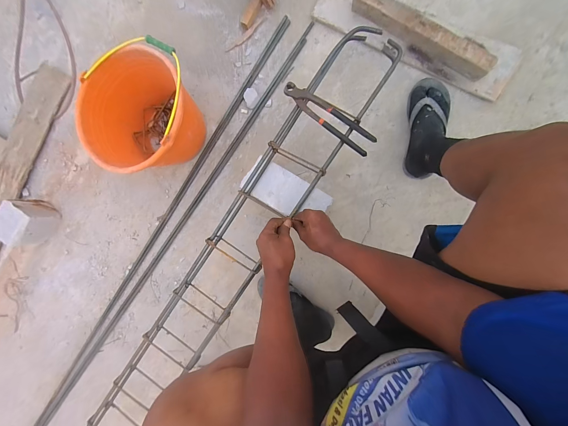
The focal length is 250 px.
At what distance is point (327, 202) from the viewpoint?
0.619 m

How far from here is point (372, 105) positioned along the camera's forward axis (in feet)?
2.435

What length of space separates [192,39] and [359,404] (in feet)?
3.388

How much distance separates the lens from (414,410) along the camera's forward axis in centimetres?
24.5

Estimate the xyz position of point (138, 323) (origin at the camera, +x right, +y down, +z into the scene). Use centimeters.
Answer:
(-54.4, 41.2, 92.9)

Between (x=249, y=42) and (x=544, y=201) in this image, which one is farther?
(x=249, y=42)

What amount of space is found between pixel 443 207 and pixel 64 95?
53.74 inches

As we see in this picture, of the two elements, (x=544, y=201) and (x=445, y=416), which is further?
(x=544, y=201)

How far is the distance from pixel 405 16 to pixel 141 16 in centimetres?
85.4

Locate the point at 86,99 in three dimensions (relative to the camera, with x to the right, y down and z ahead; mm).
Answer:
(-511, -293, 642)

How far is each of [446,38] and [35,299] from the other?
1.702m

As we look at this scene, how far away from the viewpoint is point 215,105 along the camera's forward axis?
82.1 cm

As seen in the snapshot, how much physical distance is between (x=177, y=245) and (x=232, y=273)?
222 millimetres

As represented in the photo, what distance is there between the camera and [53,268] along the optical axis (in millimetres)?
1000

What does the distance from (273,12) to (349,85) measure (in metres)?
0.335

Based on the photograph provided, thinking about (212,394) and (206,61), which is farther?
(206,61)

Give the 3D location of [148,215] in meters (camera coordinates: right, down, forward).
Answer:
(-0.484, 0.010, 0.890)

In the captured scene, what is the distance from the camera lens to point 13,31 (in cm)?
96.5

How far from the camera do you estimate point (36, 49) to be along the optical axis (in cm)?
94.7

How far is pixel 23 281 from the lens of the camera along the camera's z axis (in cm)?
103.5

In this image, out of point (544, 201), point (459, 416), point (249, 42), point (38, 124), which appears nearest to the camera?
point (459, 416)

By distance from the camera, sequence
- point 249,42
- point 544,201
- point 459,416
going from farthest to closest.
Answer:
point 249,42, point 544,201, point 459,416

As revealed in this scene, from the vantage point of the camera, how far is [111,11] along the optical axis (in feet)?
2.900
